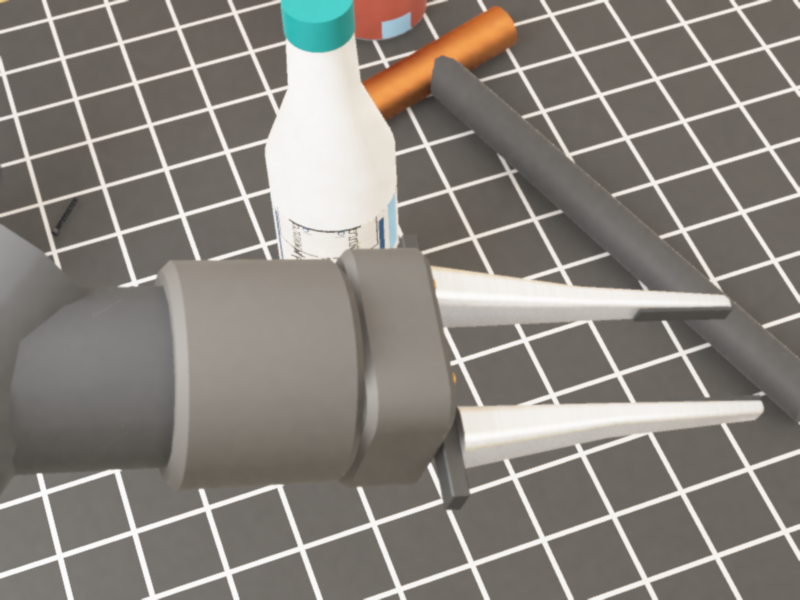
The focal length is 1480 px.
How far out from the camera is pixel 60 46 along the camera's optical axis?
0.921 meters

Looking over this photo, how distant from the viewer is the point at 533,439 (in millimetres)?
469

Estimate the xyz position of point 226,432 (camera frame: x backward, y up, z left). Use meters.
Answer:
(-0.431, -0.039, 0.051)

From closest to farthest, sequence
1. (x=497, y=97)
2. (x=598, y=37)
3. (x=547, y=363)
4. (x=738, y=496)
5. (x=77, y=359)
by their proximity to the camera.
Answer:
(x=77, y=359)
(x=738, y=496)
(x=547, y=363)
(x=497, y=97)
(x=598, y=37)

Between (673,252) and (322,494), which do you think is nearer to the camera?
(322,494)

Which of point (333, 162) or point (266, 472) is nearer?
point (266, 472)

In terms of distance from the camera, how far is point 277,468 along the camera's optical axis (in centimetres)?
44.5

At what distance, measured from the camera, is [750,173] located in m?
0.848

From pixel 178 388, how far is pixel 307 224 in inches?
10.43

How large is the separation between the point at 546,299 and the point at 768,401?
300mm

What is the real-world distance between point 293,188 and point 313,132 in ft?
0.106

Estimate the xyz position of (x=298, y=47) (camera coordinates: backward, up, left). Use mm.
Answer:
(-612, 105, 42)

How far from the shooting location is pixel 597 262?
81.3cm

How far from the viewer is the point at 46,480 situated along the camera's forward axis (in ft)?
2.429

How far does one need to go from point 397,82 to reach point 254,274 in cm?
43.4

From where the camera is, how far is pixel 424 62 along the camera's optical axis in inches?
34.24

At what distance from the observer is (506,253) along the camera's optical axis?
2.684 ft
